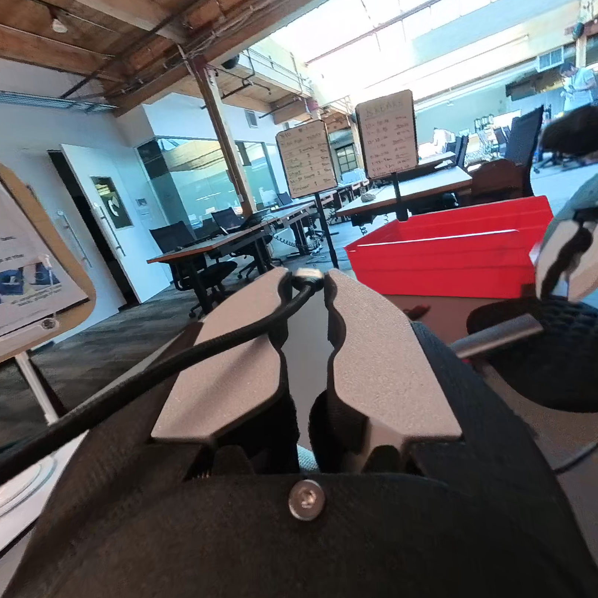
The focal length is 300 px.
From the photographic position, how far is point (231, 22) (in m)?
3.70

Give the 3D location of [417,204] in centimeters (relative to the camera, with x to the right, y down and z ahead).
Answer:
(66.6, -53.6, 164.1)

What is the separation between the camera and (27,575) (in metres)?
0.05

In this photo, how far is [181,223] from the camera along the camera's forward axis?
323.4cm

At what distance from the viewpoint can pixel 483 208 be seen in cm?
54.6

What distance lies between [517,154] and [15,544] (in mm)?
2526

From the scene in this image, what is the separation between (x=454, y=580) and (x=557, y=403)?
272 mm

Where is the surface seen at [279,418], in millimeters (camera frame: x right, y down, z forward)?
(-5, 29, 73)

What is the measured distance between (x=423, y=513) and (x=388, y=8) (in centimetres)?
638.3

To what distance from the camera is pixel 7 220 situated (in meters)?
0.36

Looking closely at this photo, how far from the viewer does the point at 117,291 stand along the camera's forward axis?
4.79 metres

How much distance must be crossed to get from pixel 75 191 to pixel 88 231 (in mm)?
567

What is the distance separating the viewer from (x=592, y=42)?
439.3cm

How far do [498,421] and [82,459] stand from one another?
87 millimetres

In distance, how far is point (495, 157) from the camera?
168.44 inches

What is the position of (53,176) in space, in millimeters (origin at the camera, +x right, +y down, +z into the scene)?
(-3352, -1695, 4195)

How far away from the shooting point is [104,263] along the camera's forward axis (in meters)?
4.65

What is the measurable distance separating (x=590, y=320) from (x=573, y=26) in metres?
7.10
